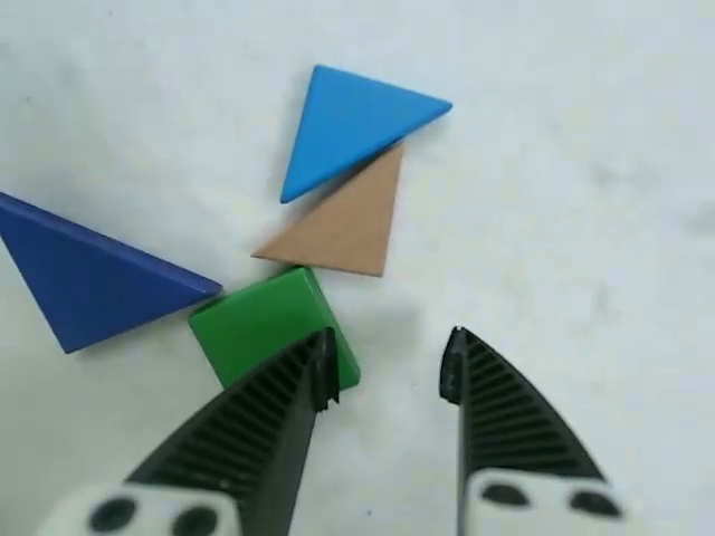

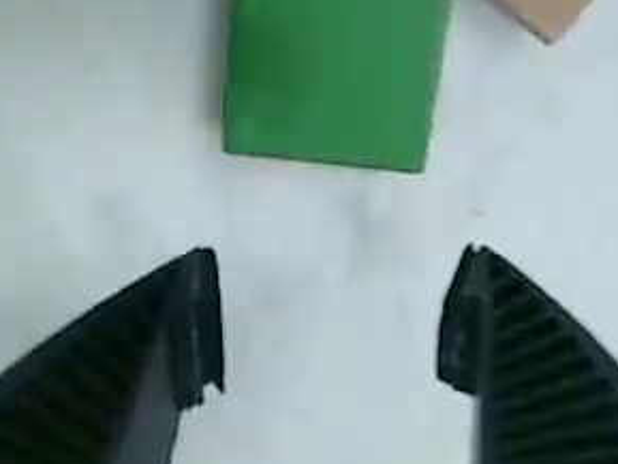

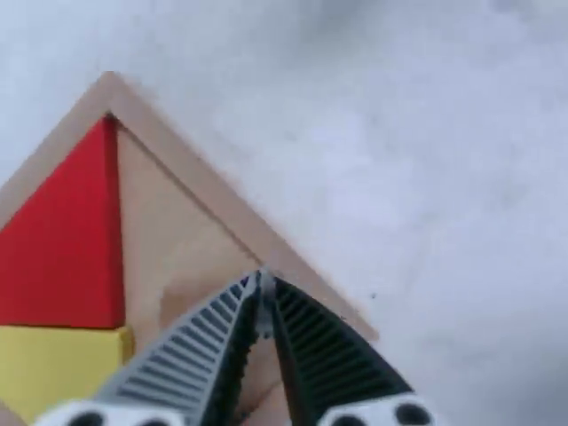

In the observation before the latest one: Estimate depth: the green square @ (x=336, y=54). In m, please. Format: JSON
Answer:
{"result_m": 0.156}
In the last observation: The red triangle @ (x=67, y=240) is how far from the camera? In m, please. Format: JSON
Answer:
{"result_m": 0.128}
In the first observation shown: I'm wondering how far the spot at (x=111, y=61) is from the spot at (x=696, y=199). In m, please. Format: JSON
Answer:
{"result_m": 0.151}
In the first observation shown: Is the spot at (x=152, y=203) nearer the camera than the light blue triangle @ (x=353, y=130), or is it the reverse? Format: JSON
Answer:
{"result": "light blue triangle @ (x=353, y=130)"}
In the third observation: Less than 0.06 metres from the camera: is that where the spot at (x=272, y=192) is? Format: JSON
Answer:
{"result": false}
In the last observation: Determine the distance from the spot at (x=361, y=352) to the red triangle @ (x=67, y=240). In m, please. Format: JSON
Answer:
{"result_m": 0.097}
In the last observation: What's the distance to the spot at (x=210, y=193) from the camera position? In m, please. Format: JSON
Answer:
{"result_m": 0.124}
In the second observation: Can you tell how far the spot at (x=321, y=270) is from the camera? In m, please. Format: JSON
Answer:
{"result_m": 0.181}
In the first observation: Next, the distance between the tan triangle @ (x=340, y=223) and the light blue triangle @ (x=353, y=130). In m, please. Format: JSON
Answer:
{"result_m": 0.023}
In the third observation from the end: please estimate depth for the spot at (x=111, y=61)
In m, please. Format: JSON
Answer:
{"result_m": 0.130}
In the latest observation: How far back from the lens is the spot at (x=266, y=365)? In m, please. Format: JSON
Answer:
{"result_m": 0.134}
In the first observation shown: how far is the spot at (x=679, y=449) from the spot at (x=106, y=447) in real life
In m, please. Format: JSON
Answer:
{"result_m": 0.168}
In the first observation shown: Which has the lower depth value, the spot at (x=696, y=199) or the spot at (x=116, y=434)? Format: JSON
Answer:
{"result": "spot at (x=696, y=199)"}
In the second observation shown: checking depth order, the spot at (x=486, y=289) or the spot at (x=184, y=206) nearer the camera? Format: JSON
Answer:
{"result": "spot at (x=486, y=289)"}
